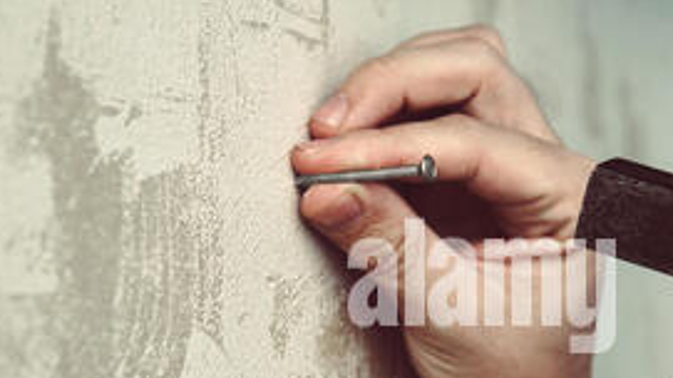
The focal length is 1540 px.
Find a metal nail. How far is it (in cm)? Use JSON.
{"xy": [371, 175], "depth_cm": 42.9}
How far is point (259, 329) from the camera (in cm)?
43.7
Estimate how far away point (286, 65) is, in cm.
44.7
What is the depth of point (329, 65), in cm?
47.1
